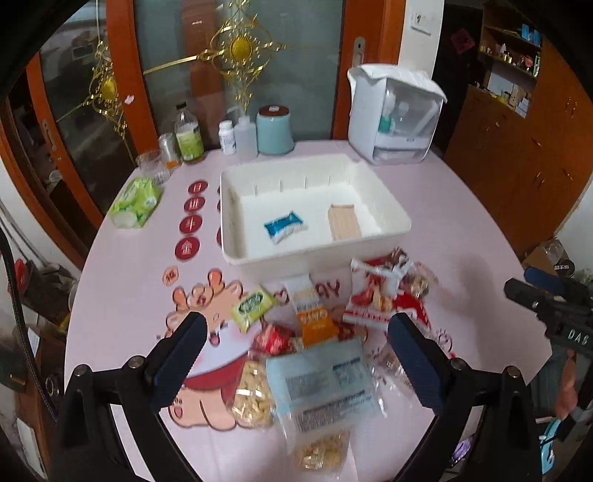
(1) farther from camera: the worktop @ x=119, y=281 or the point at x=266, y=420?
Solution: The worktop @ x=119, y=281, I'd say.
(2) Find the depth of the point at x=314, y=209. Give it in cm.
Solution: Its depth is about 49.1 centimeters.
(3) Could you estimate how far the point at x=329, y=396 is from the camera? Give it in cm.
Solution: Its depth is about 23.4 centimeters.
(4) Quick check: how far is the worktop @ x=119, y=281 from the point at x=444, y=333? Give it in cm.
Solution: About 63.8 centimeters.
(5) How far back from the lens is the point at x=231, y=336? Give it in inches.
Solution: Roughly 12.8 inches from the viewpoint.
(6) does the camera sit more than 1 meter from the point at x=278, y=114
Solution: no
